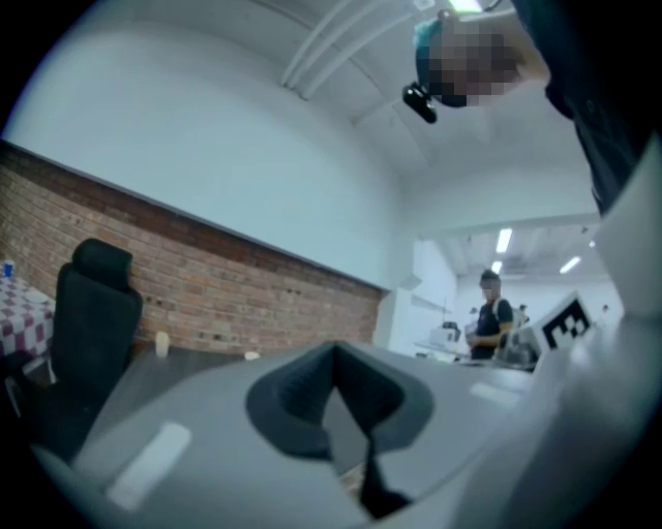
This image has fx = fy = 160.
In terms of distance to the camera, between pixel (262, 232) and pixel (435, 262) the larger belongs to pixel (435, 262).
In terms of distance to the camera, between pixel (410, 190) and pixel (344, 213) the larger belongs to pixel (410, 190).
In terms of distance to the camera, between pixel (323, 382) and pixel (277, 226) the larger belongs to pixel (277, 226).
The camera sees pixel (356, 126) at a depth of 133 centimetres.
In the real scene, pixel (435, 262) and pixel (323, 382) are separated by 353 centimetres, point to point.
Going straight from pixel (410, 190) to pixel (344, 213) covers 129 centimetres.
